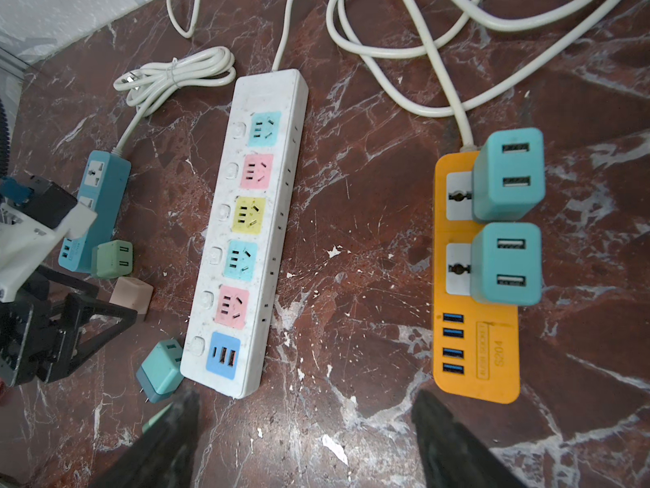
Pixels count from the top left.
Q1. left or right: gripper position relative to the teal plug seen at [506, 245] in the image?
A1. left

Q2. The white power strip seen at [225, 346] is fixed. To meet it, should the teal plug seen at [506, 245] go farther from the camera or closer to the camera? Reply with one of those two words.
A2. farther

Q3. Assuming the teal plug seen at [506, 245] stays put, should the white power strip seen at [225, 346] be carried down or up in the picture to reach it?
A3. up

Q4. Along the horizontal axis, is the end effector left of the orange power strip seen at [474, 329]?
A4. yep

Q5. How far should the orange power strip seen at [474, 329] move left/right, up/down and forward/back, in the camera's frame, to reach where the white power strip seen at [225, 346] is? Report lengths in inches. Round it. Count left and down and forward as positive.
A5. [+7, +1, +3]

